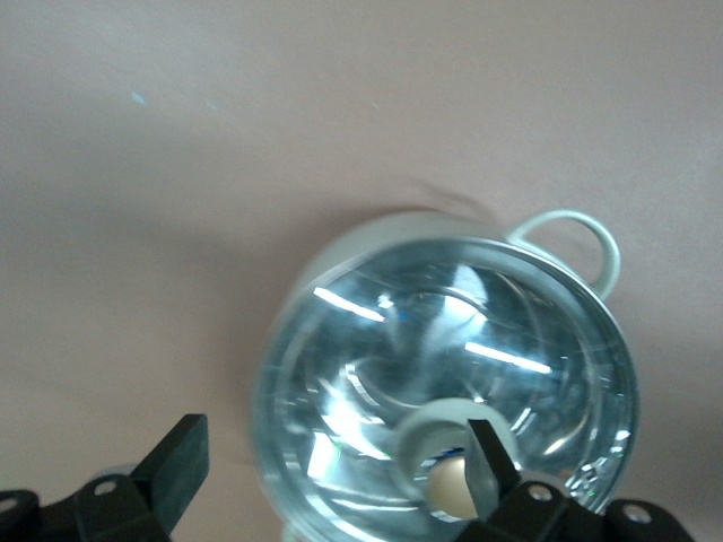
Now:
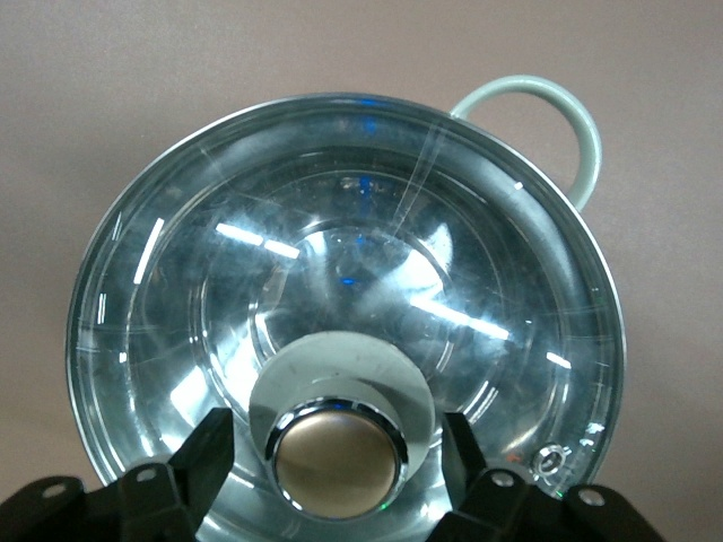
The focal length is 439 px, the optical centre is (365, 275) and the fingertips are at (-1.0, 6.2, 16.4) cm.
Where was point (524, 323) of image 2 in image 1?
[559, 359]
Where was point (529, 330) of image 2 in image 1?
[564, 365]
